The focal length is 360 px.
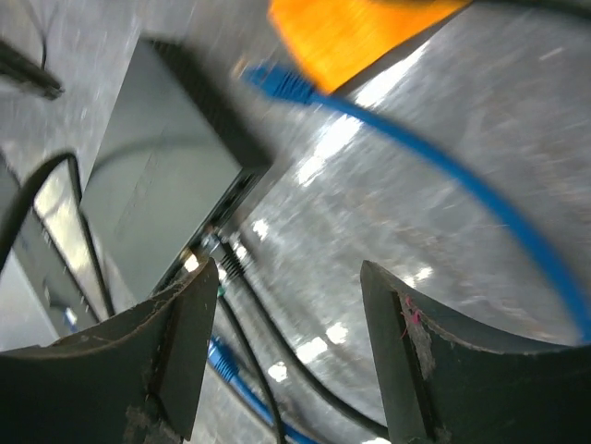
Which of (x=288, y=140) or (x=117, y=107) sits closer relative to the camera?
(x=288, y=140)

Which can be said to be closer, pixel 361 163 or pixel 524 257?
pixel 524 257

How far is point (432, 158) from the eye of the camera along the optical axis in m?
0.147

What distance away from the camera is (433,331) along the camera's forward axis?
0.080 m

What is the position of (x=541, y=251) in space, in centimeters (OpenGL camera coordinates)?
(9.2, -1.1, -13.3)

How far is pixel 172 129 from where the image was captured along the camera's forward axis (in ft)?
0.663

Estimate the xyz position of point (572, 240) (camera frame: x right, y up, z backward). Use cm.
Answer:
(9.9, -0.6, -12.7)

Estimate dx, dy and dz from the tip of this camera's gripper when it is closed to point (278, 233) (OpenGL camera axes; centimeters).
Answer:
(-0.7, 1.5, -5.9)

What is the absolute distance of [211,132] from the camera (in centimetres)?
18.5

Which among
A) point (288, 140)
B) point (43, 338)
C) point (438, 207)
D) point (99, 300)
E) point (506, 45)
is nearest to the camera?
point (506, 45)

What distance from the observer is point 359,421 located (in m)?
0.184

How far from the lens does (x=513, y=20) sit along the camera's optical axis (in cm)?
12.2

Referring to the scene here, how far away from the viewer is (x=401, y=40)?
13.7cm

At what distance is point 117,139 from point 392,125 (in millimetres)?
179

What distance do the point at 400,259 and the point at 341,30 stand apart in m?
0.103

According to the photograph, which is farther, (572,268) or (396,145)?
(396,145)

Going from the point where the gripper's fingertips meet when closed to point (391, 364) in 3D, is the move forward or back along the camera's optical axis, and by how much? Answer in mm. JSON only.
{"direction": "back", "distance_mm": 40}

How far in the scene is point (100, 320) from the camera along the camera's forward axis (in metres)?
0.383

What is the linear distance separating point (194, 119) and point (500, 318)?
171mm

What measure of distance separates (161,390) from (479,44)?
151mm

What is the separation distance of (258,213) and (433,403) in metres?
0.153

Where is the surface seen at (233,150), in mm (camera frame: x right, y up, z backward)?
(-31, 37, -184)

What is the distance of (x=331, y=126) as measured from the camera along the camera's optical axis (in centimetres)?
17.2

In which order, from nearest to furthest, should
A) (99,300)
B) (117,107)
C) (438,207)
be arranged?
(438,207) < (117,107) < (99,300)

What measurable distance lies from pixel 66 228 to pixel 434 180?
377 millimetres

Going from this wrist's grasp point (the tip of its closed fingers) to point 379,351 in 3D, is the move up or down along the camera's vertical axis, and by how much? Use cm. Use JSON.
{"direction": "down", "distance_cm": 2.4}

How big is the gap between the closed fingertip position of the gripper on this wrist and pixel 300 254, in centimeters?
5.3
